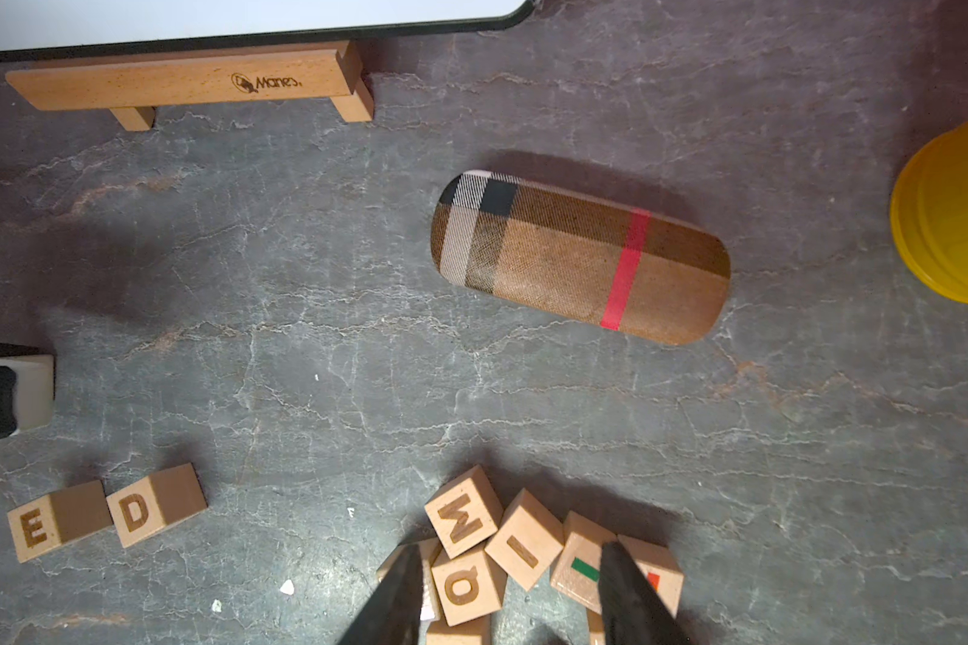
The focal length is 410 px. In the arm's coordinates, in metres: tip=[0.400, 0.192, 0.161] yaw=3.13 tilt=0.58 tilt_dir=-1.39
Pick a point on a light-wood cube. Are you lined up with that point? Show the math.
Light-wood cube: pixel (66, 515)
Going straight down, the gripper lands at: (540, 460)
Error right in the picture: about -0.287 m
Error up in the picture: about -0.035 m
Picture right, in the arm's axes = (cos(yaw), sin(yaw)) = (cos(3.13), sin(3.13)) = (-1.000, 0.012)
Picture up, in the arm's axes = (-sin(yaw), cos(yaw)) = (-0.012, -1.000)
Move = error right * picture right + error up * picture up = -0.287 * (-1.000, 0.012) + (-0.035) * (-0.012, -1.000) = (0.287, 0.032) m
Target = tip + move = (0.400, 0.192) + (0.287, 0.032) = (0.687, 0.224) m
Length of the move = sqrt(0.287^2 + 0.032^2) = 0.289 m
Lined up (within 0.02 m)? 0.289 >= 0.02, so no
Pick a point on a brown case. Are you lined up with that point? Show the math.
Brown case: pixel (581, 257)
Going straight down, the gripper lands at: (540, 460)
Error right in the picture: about 0.023 m
Error up in the picture: about 0.102 m
Picture right, in the arm's axes = (cos(yaw), sin(yaw)) = (cos(3.13), sin(3.13)) = (-1.000, 0.012)
Picture up, in the arm's axes = (-sin(yaw), cos(yaw)) = (-0.012, -1.000)
Move = error right * picture right + error up * picture up = 0.023 * (-1.000, 0.012) + 0.102 * (-0.012, -1.000) = (-0.024, -0.102) m
Target = tip + move = (0.400, 0.192) + (-0.024, -0.102) = (0.376, 0.090) m
Length of the move = sqrt((-0.024)^2 + (-0.102)^2) = 0.105 m
Lined up (within 0.02 m)? 0.105 >= 0.02, so no
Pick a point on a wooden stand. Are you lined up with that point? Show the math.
Wooden stand: pixel (127, 84)
Going straight down, the gripper lands at: (540, 460)
Error right in the picture: about -0.222 m
Error up in the picture: about 0.191 m
Picture right, in the arm's axes = (cos(yaw), sin(yaw)) = (cos(3.13), sin(3.13)) = (-1.000, 0.012)
Picture up, in the arm's axes = (-sin(yaw), cos(yaw)) = (-0.012, -1.000)
Move = error right * picture right + error up * picture up = -0.222 * (-1.000, 0.012) + 0.191 * (-0.012, -1.000) = (0.220, -0.194) m
Target = tip + move = (0.400, 0.192) + (0.220, -0.194) = (0.620, -0.002) m
Length of the move = sqrt(0.220^2 + (-0.194)^2) = 0.293 m
Lined up (within 0.02 m)? 0.293 >= 0.02, so no
